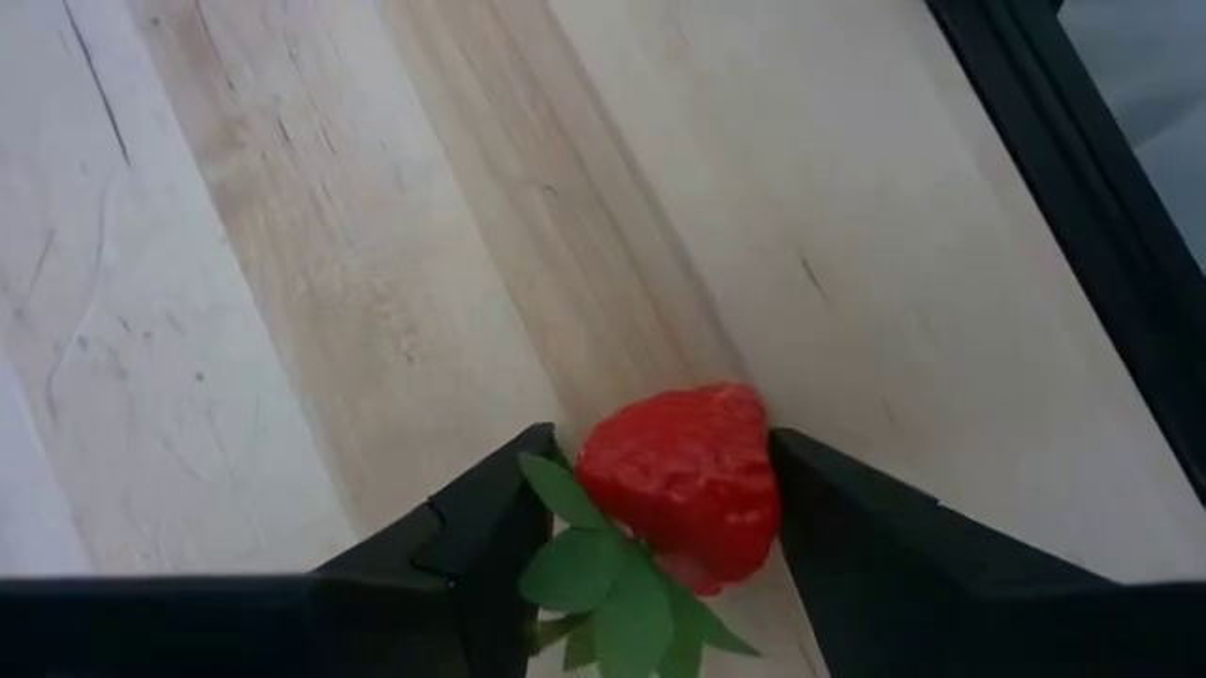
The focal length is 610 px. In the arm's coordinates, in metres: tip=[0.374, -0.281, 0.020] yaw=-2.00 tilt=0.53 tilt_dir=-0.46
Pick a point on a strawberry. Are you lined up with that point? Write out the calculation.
Strawberry: pixel (683, 479)
Going straight down, the gripper lands at: (664, 450)
Offset right in the picture ≈ 0.000 m
Offset up in the picture ≈ -0.004 m
Picture right, in the arm's axes = (cos(yaw), sin(yaw)) = (cos(-2.00), sin(-2.00)) = (-0.416, -0.909)
Picture up, in the arm's axes = (-sin(yaw), cos(yaw)) = (0.909, -0.416)
Move = offset right × picture right + offset up × picture up = 0.000 × (-0.416, -0.909) + (-0.004) × (0.909, -0.416) = (-0.004, 0.002) m
Goal = tip + move = (0.374, -0.281) + (-0.004, 0.002) = (0.370, -0.279) m
Distance to move = √((-0.004)² + 0.002²) = 0.004 m
Lined up (within 0.02 m)? 0.004 < 0.02, so yes
